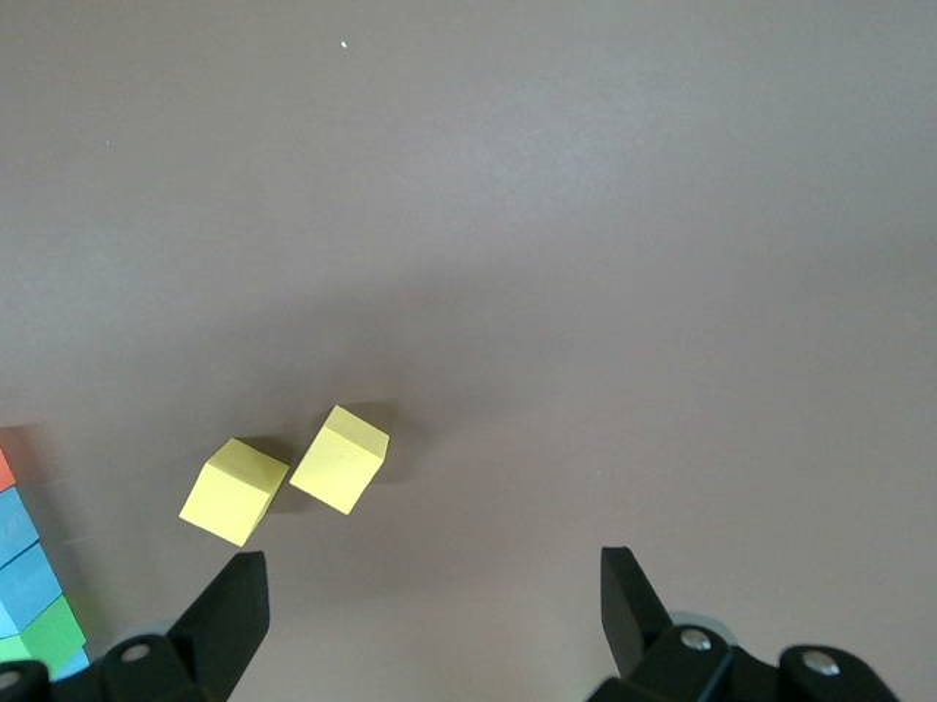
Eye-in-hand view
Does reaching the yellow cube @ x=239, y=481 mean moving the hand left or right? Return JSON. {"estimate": "left"}
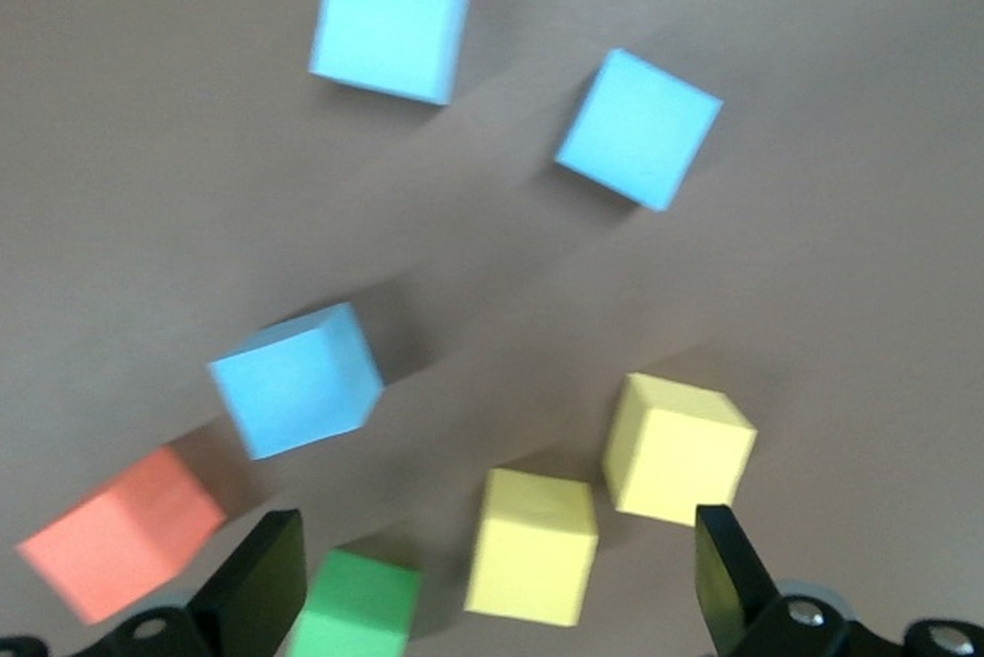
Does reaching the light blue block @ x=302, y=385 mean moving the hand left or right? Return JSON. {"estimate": "left"}
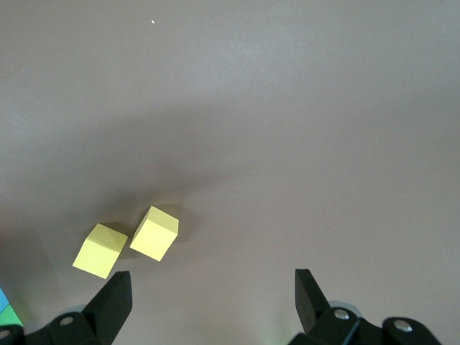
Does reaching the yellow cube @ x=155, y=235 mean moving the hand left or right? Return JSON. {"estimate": "left"}
